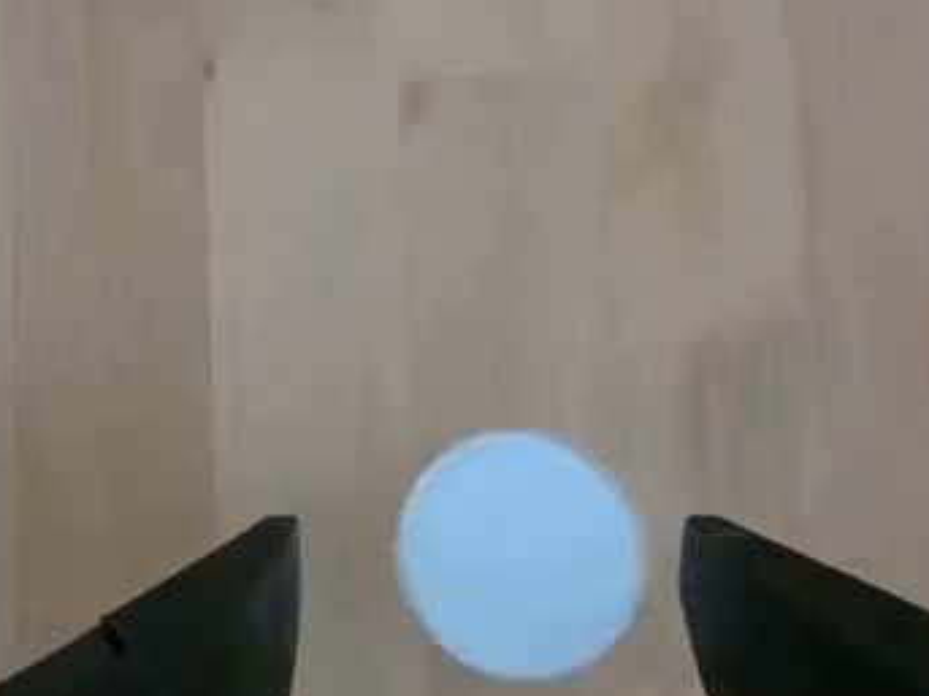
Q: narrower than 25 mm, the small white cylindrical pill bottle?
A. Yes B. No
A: B.
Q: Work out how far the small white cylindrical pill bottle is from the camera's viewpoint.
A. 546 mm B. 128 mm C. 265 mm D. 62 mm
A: B.
